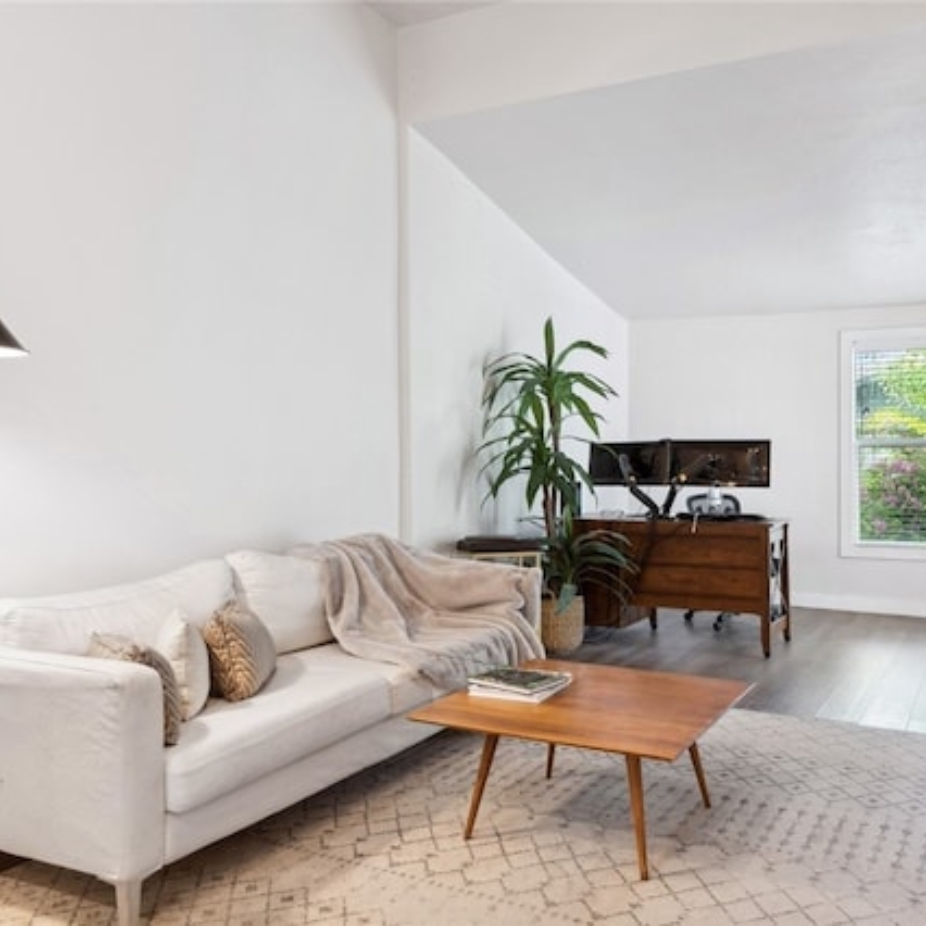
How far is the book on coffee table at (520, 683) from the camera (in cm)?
274.6
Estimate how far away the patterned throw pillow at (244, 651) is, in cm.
266.8
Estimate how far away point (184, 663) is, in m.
2.484
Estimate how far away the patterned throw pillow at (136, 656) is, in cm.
228.9
